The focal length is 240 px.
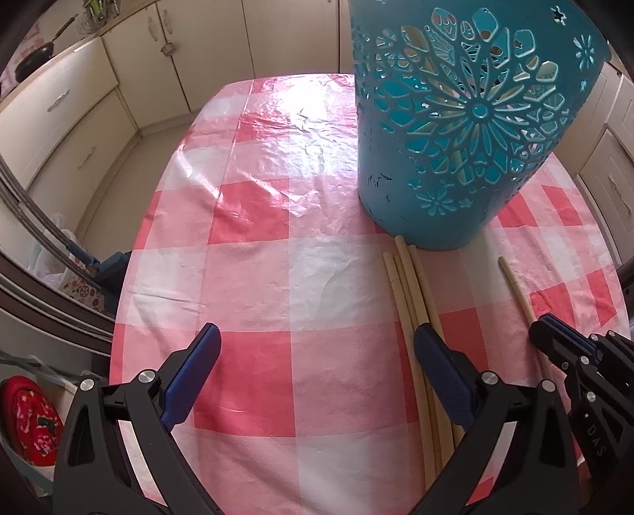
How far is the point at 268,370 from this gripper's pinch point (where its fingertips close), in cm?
3.7

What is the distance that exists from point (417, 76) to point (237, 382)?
0.154m

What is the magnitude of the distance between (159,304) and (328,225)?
121 millimetres

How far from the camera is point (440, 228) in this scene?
4.85 inches

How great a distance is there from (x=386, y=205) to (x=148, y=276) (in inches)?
6.31

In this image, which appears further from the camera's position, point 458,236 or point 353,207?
point 353,207

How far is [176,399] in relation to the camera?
0.063 m

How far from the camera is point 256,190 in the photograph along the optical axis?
172mm

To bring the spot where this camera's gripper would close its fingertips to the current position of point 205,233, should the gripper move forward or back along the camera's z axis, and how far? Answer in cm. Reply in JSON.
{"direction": "forward", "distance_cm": 2.4}

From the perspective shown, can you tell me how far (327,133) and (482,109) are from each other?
17.0 cm

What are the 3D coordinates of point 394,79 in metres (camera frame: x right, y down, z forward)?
(0.029, -0.067, 0.069)

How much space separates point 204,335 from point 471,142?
137 mm

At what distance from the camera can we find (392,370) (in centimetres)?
11.1

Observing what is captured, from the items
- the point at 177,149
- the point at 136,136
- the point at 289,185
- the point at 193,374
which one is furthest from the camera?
the point at 136,136

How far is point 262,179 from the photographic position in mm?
178

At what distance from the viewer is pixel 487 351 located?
110mm

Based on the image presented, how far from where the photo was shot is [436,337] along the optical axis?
0.093 metres

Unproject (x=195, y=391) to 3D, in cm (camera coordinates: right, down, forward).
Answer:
(-4.8, 5.4, 7.9)

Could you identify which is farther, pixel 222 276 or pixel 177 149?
pixel 177 149

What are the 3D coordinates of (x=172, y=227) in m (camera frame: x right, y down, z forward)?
(-0.105, -0.022, 0.157)

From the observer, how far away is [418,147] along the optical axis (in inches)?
3.46

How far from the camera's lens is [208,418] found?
0.320 feet

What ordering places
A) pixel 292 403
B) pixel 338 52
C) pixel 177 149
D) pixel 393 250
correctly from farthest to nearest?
pixel 338 52
pixel 177 149
pixel 393 250
pixel 292 403

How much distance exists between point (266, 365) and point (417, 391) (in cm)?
7.9

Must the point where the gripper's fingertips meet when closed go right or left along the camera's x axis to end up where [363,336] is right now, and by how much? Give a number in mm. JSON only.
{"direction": "right", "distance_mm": 25}

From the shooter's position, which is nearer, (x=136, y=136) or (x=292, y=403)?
(x=292, y=403)

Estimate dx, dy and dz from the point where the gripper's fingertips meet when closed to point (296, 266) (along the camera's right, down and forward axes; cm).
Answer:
(-1.1, -3.0, 1.1)
